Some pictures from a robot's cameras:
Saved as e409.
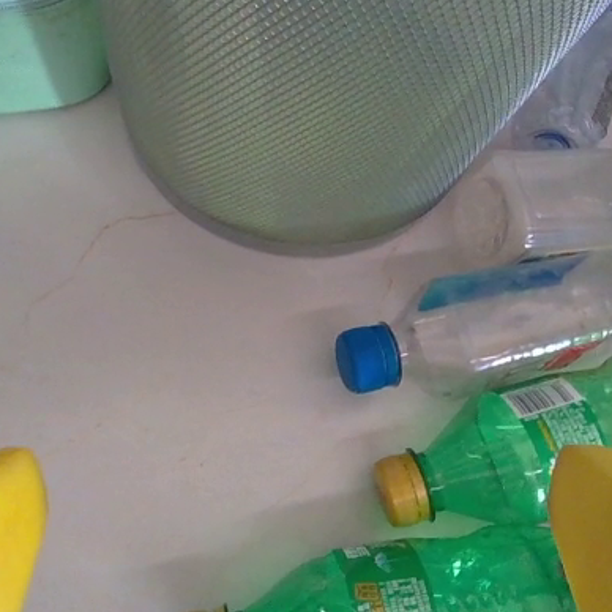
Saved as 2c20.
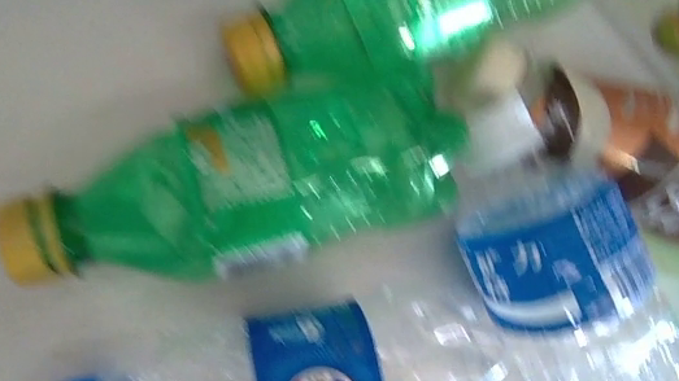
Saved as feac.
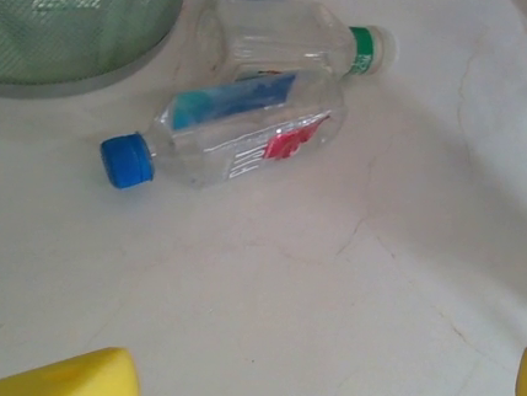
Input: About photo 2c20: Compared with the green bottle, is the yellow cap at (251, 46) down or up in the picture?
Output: Up
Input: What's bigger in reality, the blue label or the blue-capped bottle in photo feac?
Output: The blue-capped bottle
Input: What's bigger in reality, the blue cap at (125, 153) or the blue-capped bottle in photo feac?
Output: The blue-capped bottle
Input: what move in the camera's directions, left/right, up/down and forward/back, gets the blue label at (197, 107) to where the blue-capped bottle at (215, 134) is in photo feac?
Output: Right by 0.011 m, down by 0.017 m, back by 0.001 m
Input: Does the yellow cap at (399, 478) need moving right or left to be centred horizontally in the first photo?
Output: Left
